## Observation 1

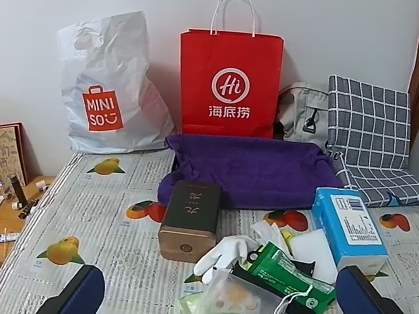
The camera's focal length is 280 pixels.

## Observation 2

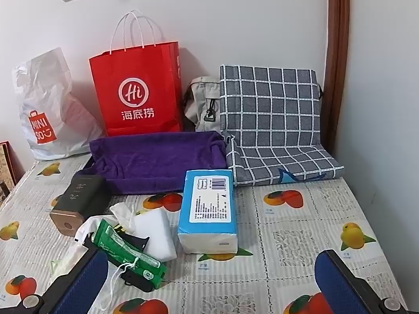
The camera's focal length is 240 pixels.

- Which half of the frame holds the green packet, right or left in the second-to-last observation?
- Right
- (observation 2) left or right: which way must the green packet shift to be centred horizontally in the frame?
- Right
